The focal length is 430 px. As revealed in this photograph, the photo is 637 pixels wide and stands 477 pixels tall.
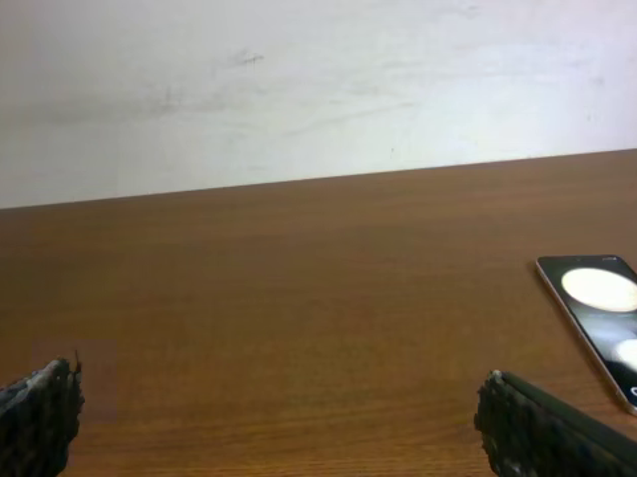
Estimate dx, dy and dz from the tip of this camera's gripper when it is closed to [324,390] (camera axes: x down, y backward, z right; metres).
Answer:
(0.073, -0.210, 0.012)

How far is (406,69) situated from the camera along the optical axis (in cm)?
56.3

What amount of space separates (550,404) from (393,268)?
13.77 inches

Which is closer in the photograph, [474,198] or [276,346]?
[276,346]

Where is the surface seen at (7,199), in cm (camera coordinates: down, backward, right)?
(-5.9, -61.0, -46.7)

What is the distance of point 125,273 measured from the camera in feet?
1.471

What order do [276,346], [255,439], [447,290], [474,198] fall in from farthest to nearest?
[474,198] → [447,290] → [276,346] → [255,439]

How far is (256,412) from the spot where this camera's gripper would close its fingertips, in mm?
216

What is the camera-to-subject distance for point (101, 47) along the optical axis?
0.520 meters

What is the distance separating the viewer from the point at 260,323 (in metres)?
0.370

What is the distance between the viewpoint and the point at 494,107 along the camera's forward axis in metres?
0.597

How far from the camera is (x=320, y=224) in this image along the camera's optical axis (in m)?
0.512

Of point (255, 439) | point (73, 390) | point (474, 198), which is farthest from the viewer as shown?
point (474, 198)

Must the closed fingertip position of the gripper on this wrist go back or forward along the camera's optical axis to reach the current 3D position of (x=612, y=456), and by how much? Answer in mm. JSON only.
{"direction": "back", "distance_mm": 30}

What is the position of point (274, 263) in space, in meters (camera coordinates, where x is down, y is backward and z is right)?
(0.026, -0.448, -0.047)

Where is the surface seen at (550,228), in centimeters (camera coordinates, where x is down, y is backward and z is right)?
(-1.1, -47.2, 24.4)

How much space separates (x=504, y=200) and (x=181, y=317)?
396mm

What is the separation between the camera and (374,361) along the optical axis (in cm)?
32.6

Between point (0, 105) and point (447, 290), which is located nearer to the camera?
point (447, 290)

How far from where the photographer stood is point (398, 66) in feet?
1.842

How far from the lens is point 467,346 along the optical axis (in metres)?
0.333

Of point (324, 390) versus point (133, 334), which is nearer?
point (324, 390)

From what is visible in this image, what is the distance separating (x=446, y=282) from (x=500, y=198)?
0.192 metres

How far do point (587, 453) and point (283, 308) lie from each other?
12.83 inches

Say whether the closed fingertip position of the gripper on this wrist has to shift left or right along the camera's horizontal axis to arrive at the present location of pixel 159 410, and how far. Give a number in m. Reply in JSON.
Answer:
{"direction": "left", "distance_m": 0.104}

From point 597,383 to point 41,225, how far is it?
63.1cm

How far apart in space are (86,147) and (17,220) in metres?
0.145
